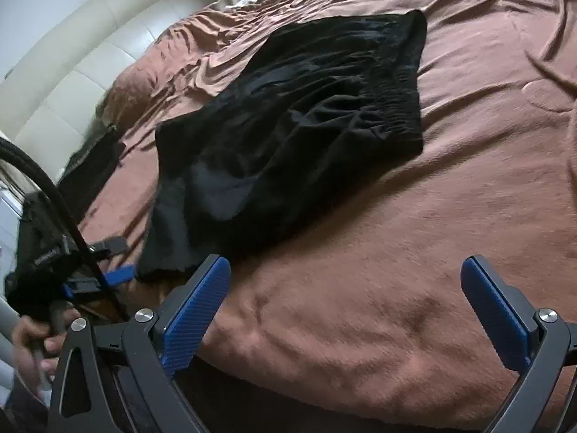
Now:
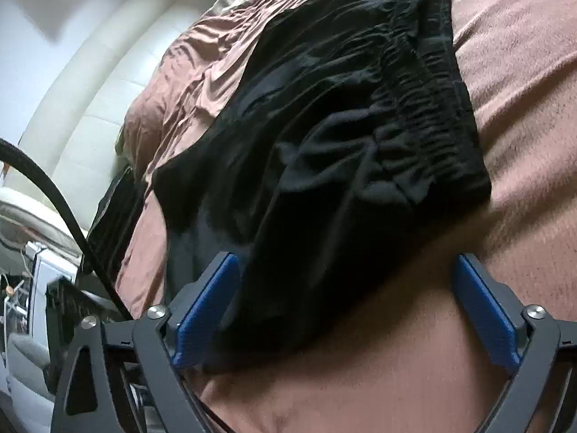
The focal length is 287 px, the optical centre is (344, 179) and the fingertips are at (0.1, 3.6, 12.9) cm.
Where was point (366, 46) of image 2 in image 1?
[361, 62]
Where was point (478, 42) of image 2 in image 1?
[434, 73]
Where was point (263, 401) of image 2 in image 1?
[242, 289]
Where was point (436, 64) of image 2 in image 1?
[404, 80]
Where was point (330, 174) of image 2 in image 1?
[332, 122]
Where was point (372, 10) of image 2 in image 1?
[368, 40]
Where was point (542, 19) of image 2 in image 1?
[480, 64]
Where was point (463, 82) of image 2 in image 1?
[418, 93]
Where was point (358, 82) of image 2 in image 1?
[353, 82]
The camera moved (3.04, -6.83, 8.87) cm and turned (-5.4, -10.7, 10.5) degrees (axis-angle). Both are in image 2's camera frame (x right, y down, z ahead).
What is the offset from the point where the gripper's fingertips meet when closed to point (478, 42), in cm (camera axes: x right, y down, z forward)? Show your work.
Match in image 1: (434, 73)
Lens distortion: too large to triangulate
Estimated depth ≈ 16.6 cm
Right of the camera ≈ 9.3 cm
Down from the camera ≈ -9.5 cm
From the fingertips = (right, down, depth) - fingertips = (9.3, -9.5, 16.6) - (0.1, 3.6, 12.9) = (9.2, -13.1, 3.7) cm
Between the fingers? no
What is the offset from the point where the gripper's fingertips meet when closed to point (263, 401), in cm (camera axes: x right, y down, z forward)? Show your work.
Match in image 1: (242, 289)
Lens distortion: too large to triangulate
Estimated depth ≈ 14.3 cm
Right of the camera ≈ -5.4 cm
Down from the camera ≈ 14.9 cm
From the fingertips = (right, down, depth) - fingertips = (-5.4, 14.9, 14.3) - (0.1, 3.6, 12.9) = (-5.5, 11.3, 1.4) cm
Between the fingers? no
